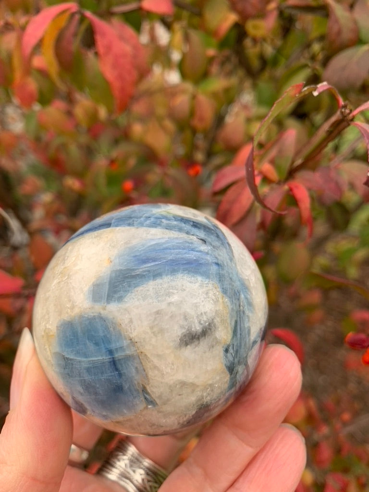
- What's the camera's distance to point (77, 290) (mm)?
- 193 mm
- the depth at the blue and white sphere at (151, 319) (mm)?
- 186 mm
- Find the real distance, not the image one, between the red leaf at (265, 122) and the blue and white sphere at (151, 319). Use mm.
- 73 mm
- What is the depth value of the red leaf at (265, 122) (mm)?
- 187 mm
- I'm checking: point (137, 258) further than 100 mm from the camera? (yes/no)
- yes
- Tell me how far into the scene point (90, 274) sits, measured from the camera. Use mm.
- 193 mm
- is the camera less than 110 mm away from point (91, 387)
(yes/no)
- no
